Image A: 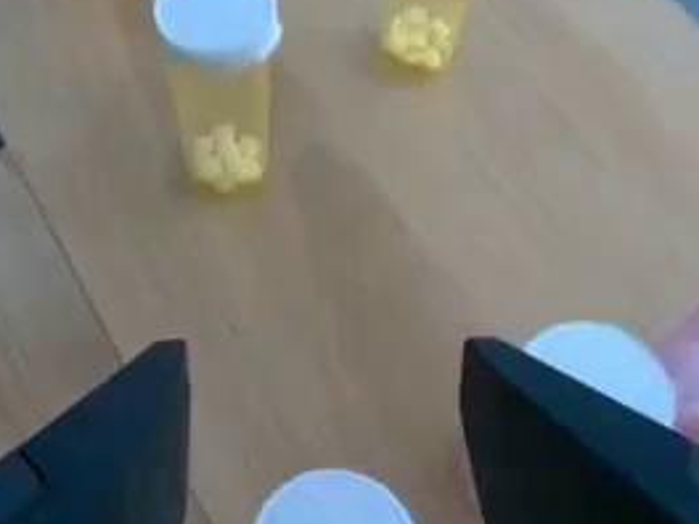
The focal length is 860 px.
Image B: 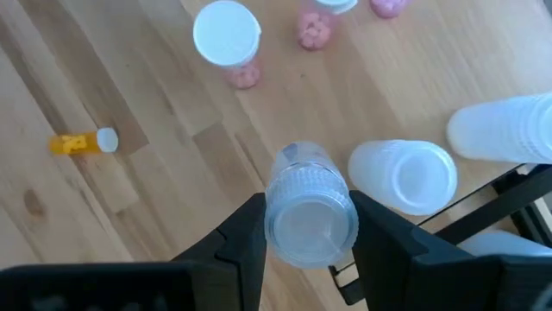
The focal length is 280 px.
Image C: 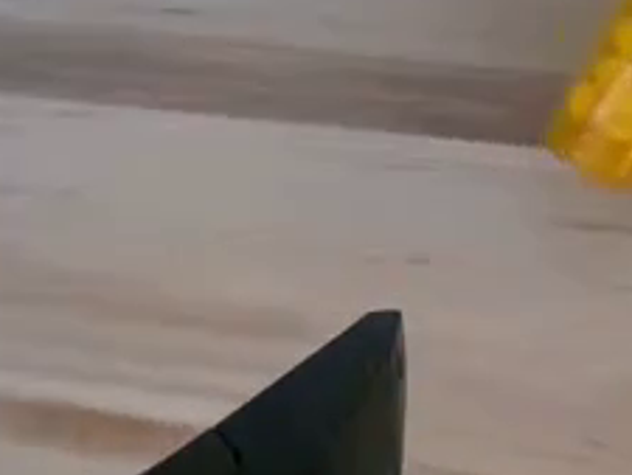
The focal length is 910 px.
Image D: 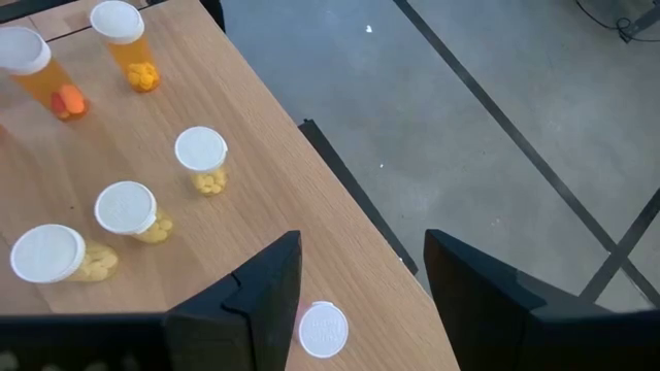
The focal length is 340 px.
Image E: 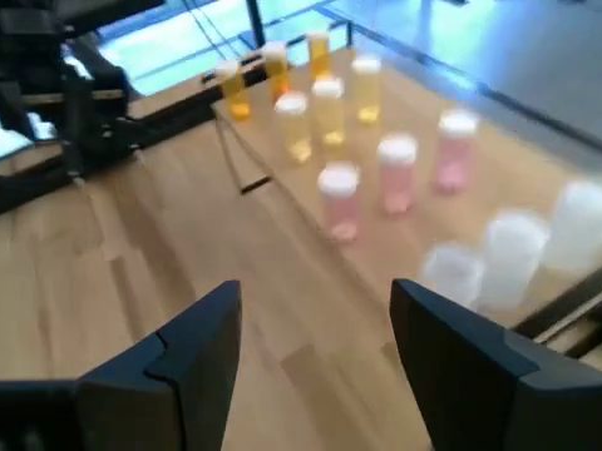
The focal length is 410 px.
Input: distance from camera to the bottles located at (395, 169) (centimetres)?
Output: 28.8
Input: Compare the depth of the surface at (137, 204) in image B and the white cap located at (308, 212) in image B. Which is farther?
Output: surface at (137, 204) in image B
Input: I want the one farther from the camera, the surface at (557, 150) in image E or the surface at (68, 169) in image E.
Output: surface at (557, 150) in image E
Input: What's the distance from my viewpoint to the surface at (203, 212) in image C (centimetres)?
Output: 23.3
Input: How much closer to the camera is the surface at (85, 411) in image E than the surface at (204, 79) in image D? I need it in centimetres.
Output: 22.5
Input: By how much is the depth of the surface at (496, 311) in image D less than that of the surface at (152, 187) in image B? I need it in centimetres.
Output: 25.4
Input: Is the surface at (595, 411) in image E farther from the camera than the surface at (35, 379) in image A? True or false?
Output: false
